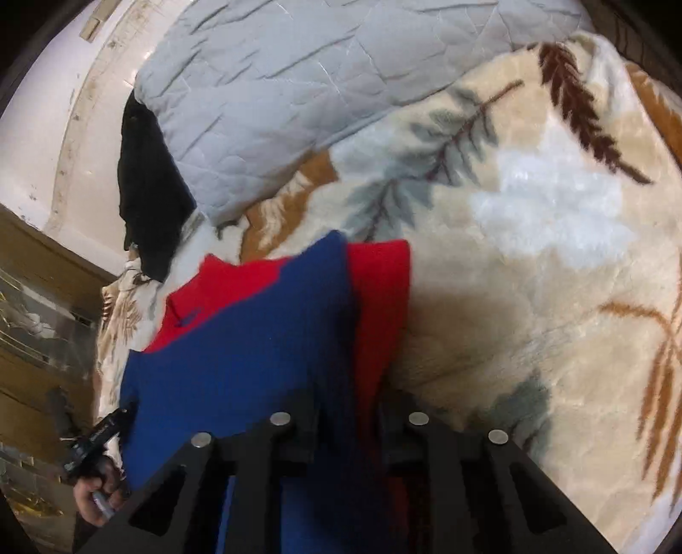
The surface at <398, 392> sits 9.0 centimeters from the camera.
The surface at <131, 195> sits 34.5 centimeters from the camera.
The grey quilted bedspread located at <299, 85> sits 15.8 centimeters from the camera.
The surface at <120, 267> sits 94.6 centimeters from the camera.
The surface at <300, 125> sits 18.0 centimeters from the camera.
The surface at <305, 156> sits 20.2 centimeters from the camera.
